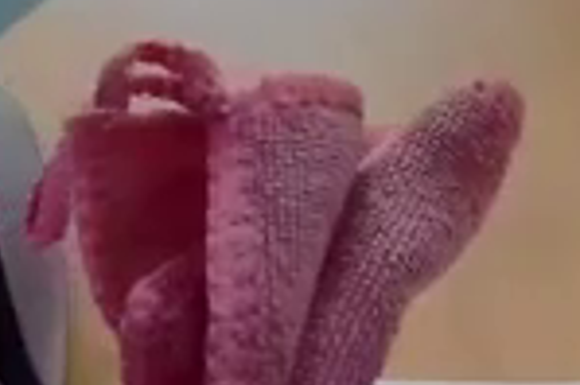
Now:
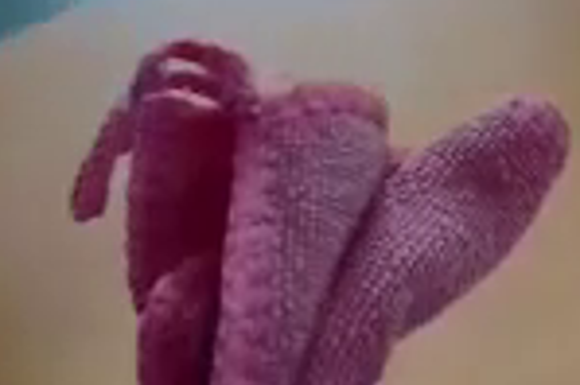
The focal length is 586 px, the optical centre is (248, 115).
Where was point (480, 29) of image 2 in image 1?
out of view
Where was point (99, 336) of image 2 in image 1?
hidden
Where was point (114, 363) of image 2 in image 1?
hidden
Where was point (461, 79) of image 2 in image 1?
out of view
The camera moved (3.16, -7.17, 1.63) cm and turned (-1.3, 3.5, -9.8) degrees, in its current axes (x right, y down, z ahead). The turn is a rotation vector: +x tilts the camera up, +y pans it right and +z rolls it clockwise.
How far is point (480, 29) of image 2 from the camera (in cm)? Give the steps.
Match in image 1: out of view, so can't triangulate
Depth ≈ 29.5 cm
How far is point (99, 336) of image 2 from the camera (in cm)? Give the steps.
Match in image 1: hidden, so can't triangulate
Depth ≈ 20.9 cm
